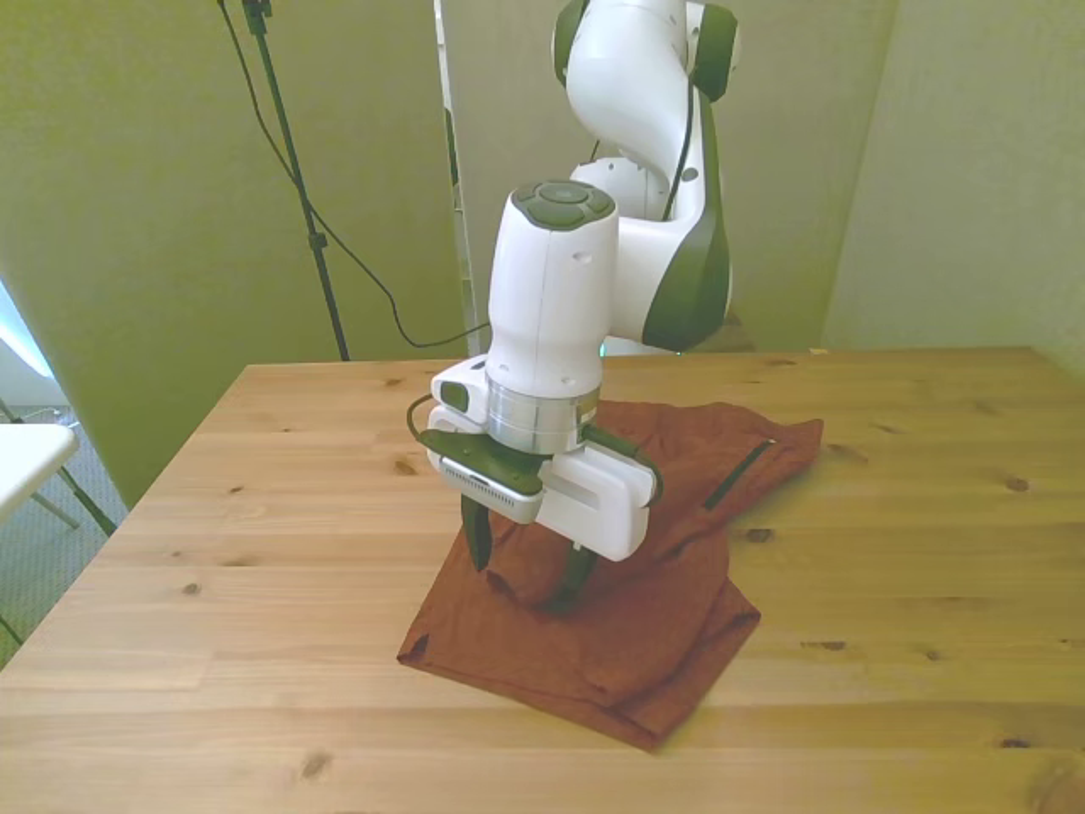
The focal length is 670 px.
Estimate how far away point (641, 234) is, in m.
0.503
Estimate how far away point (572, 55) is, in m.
0.615
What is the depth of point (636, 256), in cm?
49.5
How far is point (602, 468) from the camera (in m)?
0.479
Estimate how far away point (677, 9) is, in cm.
63.2
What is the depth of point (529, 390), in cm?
45.9
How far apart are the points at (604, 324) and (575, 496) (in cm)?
13.3
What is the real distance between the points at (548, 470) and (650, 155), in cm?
31.5
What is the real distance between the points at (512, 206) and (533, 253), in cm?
3.8
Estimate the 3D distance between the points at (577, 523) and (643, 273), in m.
0.193
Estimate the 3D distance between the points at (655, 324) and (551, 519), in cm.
17.0
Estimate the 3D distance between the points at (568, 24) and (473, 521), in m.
0.551
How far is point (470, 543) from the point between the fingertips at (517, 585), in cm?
5.8
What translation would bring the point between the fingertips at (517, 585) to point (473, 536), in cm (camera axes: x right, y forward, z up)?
-3.9, -0.7, 4.6
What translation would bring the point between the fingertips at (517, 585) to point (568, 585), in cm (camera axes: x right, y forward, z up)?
4.4, -4.8, 1.3
